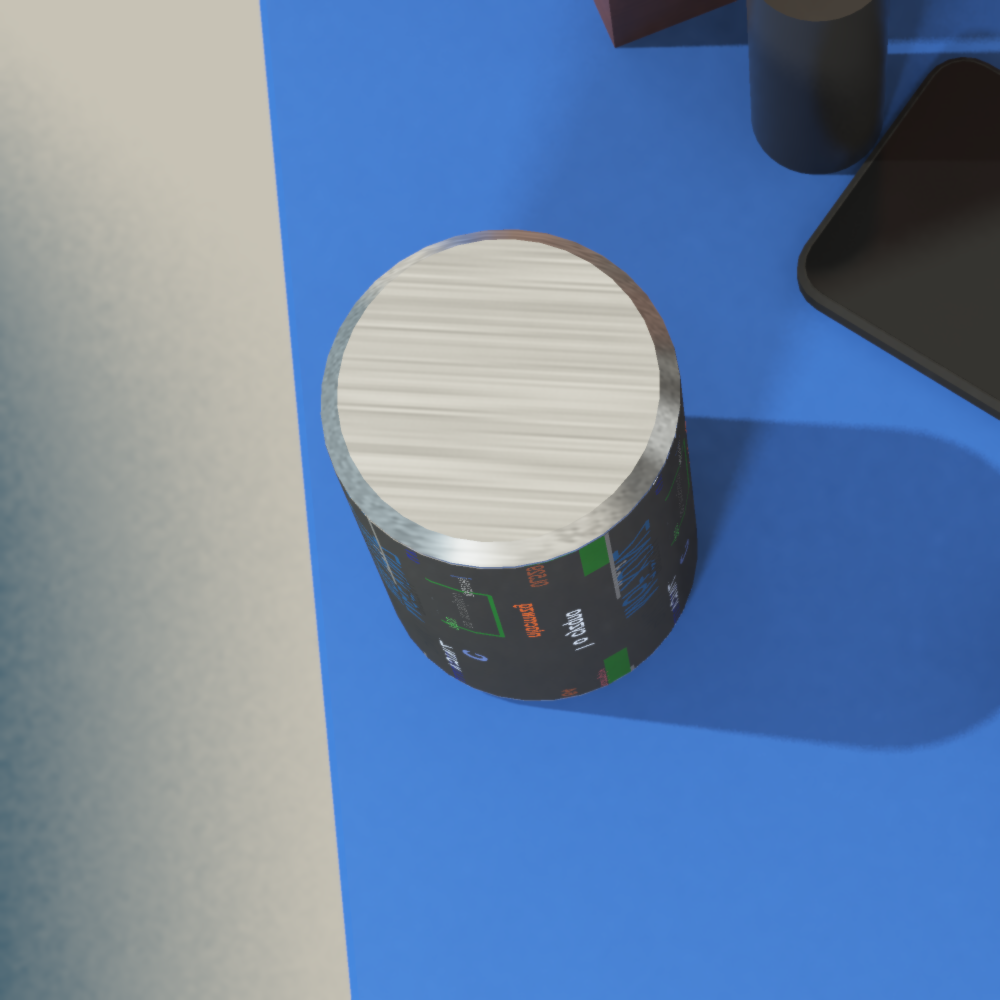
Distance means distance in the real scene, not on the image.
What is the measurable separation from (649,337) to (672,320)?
0.12 metres

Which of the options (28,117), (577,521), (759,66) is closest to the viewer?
(577,521)

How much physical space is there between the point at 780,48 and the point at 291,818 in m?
0.70

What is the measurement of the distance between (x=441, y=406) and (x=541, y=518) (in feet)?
0.10

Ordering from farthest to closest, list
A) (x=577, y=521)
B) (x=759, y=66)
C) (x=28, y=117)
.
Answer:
(x=28, y=117) > (x=759, y=66) > (x=577, y=521)

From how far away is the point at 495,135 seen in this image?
767 millimetres

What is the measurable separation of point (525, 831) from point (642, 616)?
6.2 cm

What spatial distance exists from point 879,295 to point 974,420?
0.122 feet

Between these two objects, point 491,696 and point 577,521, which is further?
point 491,696

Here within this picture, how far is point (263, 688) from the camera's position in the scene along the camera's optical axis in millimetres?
1359

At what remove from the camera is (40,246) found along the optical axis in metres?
1.44

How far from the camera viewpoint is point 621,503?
618 millimetres

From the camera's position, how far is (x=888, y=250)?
2.423ft

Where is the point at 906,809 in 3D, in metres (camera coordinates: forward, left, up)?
(0.702, -0.093, -0.070)

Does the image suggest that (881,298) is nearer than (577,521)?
No

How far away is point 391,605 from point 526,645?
67 millimetres

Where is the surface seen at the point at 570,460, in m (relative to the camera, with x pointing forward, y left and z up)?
(0.620, -0.014, 0.008)

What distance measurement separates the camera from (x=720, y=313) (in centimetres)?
74.6

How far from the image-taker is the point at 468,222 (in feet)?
2.49

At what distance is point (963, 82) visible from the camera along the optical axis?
75.1 centimetres

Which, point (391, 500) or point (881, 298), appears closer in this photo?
point (391, 500)

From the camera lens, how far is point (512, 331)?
63.1cm

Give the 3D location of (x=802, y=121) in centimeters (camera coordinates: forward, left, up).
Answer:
(72.9, -7.1, 8.9)
